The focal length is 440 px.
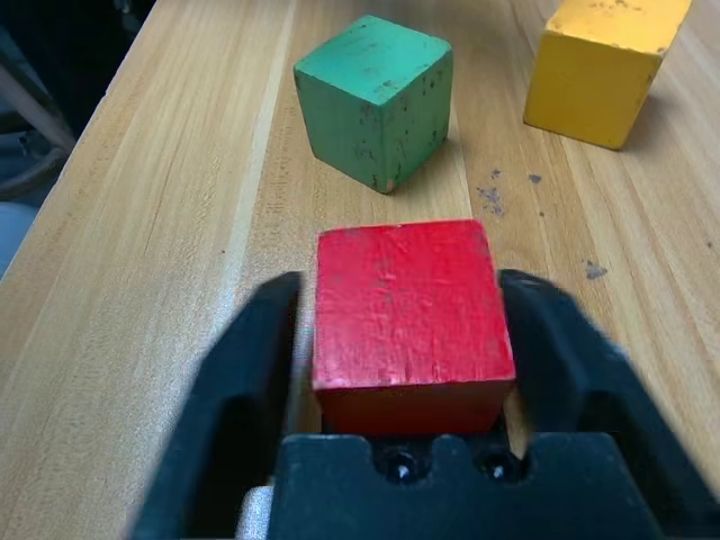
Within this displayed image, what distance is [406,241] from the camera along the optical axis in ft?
0.353

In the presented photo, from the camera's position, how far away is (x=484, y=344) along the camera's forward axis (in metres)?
0.093

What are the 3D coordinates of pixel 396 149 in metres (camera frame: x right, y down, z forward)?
(0.015, -0.043, 0.156)

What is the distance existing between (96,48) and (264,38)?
0.630m

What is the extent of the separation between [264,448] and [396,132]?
0.356 ft

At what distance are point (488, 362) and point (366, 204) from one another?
9.1 centimetres

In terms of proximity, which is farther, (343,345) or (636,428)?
(343,345)

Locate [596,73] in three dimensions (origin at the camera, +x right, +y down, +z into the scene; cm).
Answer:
(8.6, -7.0, 15.4)

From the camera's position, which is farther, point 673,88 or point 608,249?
point 673,88

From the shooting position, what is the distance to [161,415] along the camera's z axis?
0.412 ft

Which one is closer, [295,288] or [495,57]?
[295,288]

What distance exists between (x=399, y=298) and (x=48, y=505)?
10.6 cm

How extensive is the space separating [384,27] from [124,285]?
132 mm

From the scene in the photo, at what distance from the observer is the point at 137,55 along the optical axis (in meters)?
0.242

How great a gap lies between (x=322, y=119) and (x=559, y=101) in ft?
0.300

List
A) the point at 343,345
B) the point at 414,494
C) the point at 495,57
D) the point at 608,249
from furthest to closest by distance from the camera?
the point at 495,57 → the point at 608,249 → the point at 343,345 → the point at 414,494

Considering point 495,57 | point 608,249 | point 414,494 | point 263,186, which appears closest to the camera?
point 414,494

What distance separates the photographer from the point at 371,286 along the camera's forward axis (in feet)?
0.333

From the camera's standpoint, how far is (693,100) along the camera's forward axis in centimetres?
18.4

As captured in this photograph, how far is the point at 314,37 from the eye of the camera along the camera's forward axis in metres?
0.237

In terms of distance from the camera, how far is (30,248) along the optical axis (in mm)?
166

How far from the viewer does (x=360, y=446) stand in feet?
0.204

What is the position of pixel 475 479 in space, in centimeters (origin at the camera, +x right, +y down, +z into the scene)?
(1.6, 2.7, 5.8)
